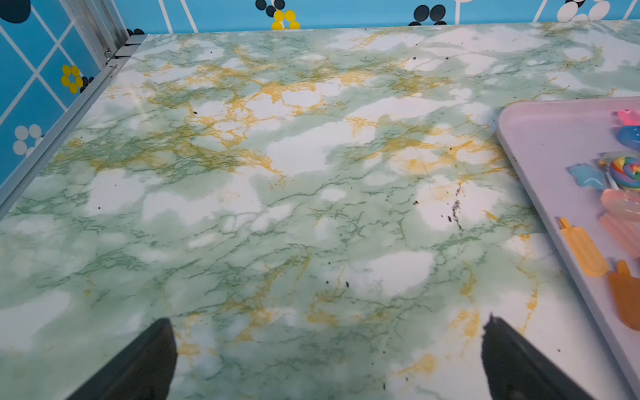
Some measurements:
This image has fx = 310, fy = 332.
Input: Depth to the surface at (572,3), please. Use centimetres. Write numbers in words.
Output: thirty-nine centimetres
Input: what depth is the surface at (30,145) at
Use centimetres. Write numbers in words.
Output: thirty-one centimetres
Input: Check whether the distance from the camera to the surface at (444,192) is below 40 centimetres. (Y/N)
Output: Y
Input: Determine whether the surface at (170,109) or the surface at (435,146) is closer to the camera.
Output: the surface at (435,146)
Input: I want to know how far the surface at (57,386) is from the surface at (444,192). Use centimetres. Write numbers in words.
Output: twenty-five centimetres
Input: Estimate the real-world distance between the surface at (554,296) and the surface at (30,145). Use centimetres. Write numbers in words.
Output: forty-five centimetres
